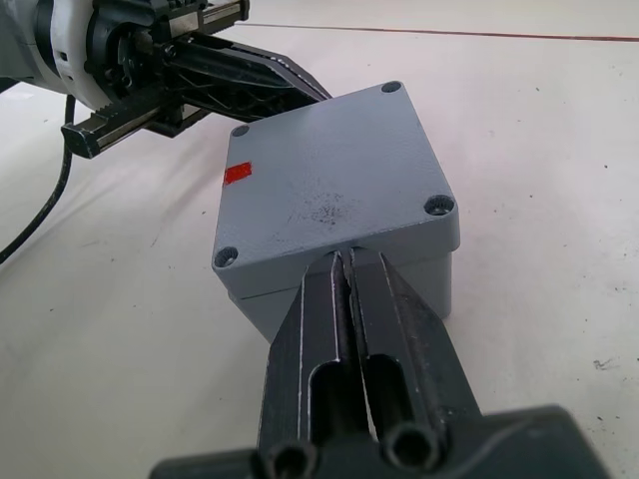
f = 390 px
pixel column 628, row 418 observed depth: 0.109 m.
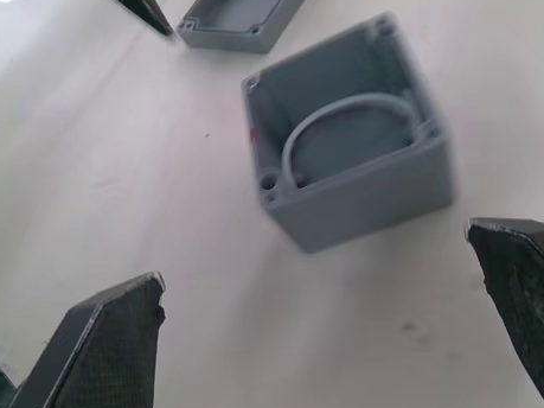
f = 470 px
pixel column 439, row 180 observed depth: 0.169 m.
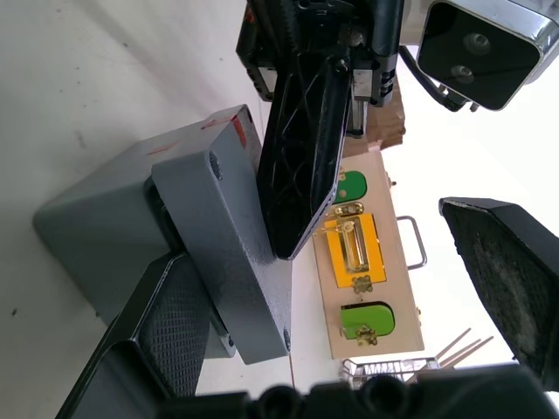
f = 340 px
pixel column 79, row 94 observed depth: 0.114 m.
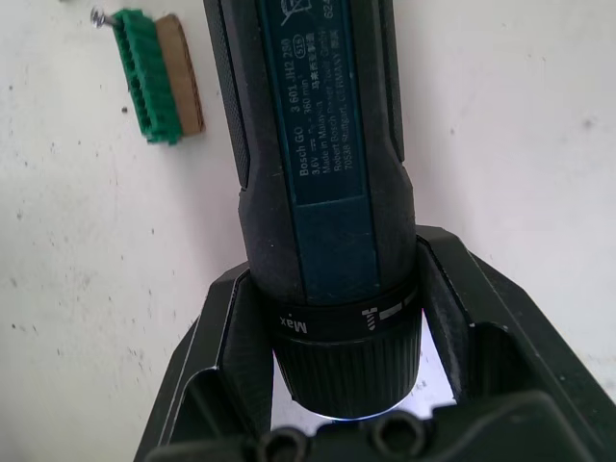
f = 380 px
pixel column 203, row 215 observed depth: 0.157 m.
